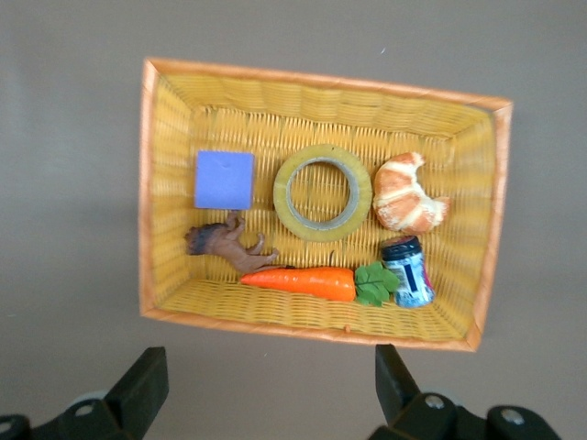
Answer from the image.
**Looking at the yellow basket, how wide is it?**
39.2 centimeters

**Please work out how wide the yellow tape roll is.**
11.1 centimeters

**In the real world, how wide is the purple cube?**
6.2 centimeters

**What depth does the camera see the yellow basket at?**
42.7 centimeters

